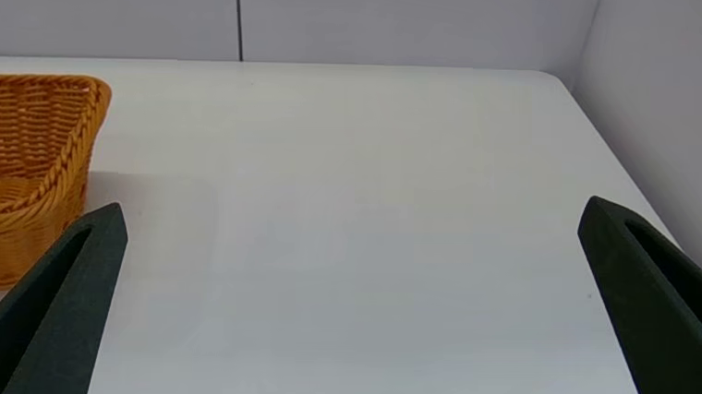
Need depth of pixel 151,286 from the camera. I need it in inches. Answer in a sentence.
Pixel 151,286 is at a depth of 15.5in.
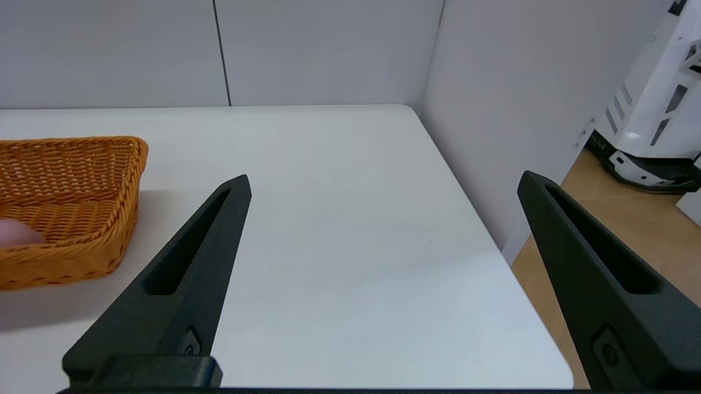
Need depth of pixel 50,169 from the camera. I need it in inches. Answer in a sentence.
Pixel 50,169 is at a depth of 17.4in.
